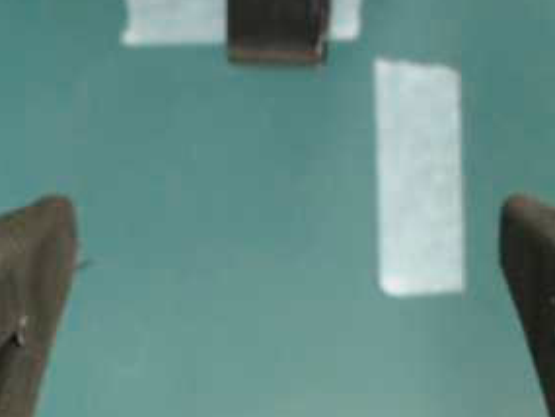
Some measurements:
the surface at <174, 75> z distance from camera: 27 cm
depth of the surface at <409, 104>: 27 cm
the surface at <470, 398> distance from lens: 27 cm
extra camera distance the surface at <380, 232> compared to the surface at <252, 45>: 6 cm
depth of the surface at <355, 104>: 27 cm
